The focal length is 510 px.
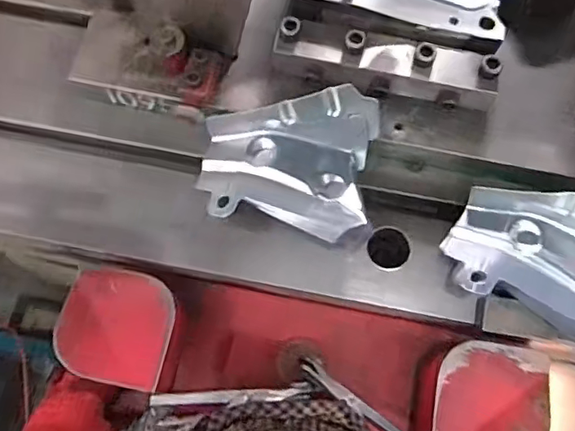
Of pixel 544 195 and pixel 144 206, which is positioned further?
pixel 144 206

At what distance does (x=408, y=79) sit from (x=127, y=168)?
354 millimetres

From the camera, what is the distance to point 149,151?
0.641 meters

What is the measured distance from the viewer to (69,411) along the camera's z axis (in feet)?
1.625

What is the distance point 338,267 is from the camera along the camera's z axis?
1.966ft

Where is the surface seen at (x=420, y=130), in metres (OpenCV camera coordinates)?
(0.156, -0.099, 0.594)

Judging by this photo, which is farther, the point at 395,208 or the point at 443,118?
the point at 395,208

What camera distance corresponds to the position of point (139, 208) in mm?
651

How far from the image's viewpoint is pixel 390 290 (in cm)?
59.6

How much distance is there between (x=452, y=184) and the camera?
60.1cm

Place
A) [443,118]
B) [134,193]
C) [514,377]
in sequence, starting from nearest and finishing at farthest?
[514,377] < [443,118] < [134,193]

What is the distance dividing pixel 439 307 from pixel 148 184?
0.385m

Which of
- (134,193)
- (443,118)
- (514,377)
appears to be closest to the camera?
(514,377)

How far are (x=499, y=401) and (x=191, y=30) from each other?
0.524 meters

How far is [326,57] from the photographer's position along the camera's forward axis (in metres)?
0.580

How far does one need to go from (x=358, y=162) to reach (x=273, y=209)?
0.365 ft

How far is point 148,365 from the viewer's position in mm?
525

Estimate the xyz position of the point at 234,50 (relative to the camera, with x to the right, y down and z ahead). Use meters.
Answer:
(-0.063, -0.198, 0.618)

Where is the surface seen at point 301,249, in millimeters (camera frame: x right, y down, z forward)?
(17, 40, 597)

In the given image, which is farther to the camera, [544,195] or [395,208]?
[395,208]

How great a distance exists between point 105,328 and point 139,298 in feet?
0.148

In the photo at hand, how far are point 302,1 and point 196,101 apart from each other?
0.545 feet

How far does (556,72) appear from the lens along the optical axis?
24.05 inches
